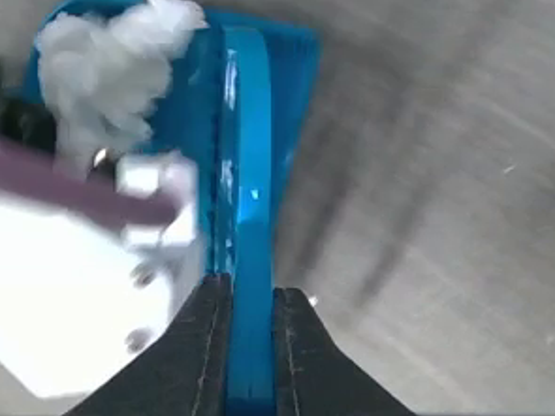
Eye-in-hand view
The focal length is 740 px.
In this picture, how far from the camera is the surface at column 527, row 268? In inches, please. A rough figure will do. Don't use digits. Nine inches
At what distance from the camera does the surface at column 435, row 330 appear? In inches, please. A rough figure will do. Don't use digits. Ten inches
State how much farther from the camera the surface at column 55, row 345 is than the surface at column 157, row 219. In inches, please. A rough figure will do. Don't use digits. Two inches
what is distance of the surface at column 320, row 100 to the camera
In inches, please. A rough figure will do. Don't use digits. Ten inches
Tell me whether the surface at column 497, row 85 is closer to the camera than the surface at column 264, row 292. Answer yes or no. No
